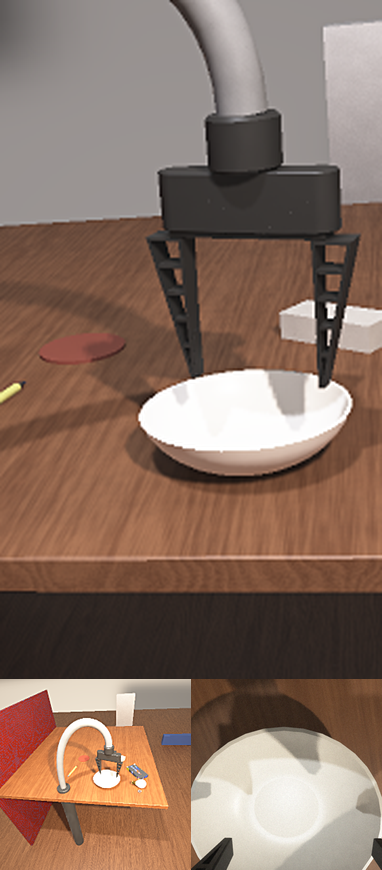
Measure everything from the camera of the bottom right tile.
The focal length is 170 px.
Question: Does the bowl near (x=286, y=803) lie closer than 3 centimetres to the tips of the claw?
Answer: No.

